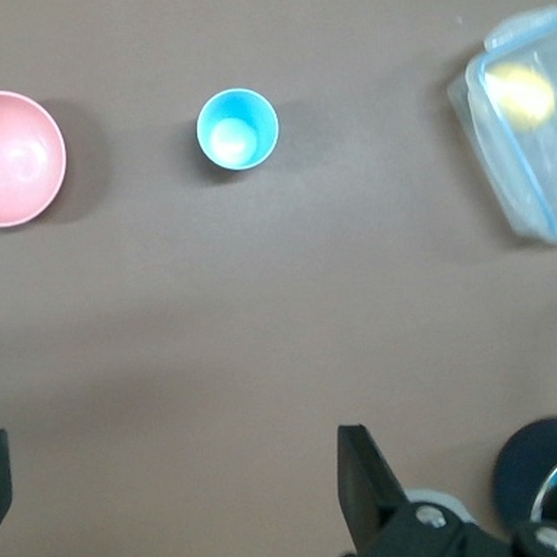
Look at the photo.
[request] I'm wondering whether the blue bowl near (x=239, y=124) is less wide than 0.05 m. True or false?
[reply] false
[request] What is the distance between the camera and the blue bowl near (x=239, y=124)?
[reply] approximately 0.592 m
